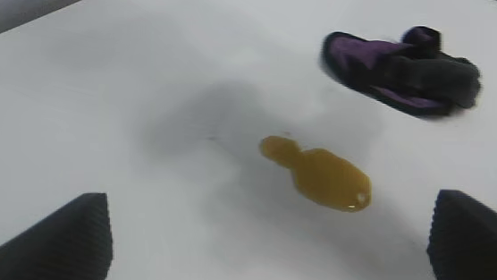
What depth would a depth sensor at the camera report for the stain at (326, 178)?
~34.3 cm
